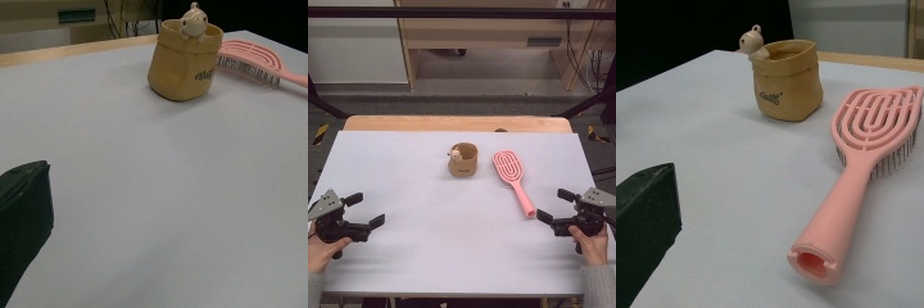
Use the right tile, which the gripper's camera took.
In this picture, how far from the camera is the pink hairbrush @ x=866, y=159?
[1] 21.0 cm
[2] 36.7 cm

1

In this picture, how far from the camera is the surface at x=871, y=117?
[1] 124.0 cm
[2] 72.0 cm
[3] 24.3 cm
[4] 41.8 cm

3

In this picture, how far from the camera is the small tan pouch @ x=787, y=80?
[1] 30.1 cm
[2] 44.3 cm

1

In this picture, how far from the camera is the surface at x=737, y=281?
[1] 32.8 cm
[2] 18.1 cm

2

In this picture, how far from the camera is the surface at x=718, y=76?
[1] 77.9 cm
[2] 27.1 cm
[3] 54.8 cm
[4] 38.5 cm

3

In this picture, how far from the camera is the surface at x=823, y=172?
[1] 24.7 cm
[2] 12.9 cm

1

